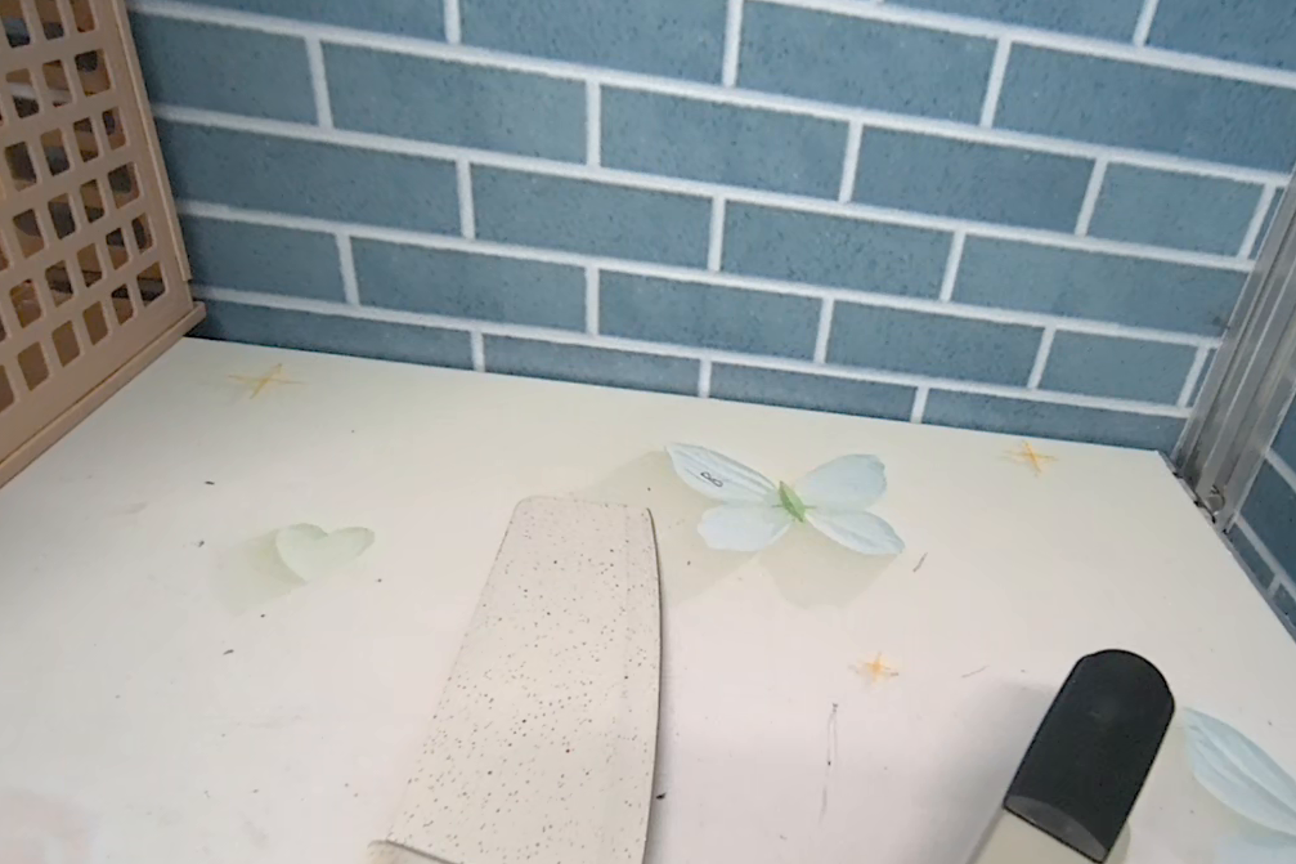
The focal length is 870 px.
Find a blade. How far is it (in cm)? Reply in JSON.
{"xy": [528, 798], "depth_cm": 25.0}
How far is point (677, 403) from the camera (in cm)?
45.3
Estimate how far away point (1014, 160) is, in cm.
43.4
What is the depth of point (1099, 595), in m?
0.38
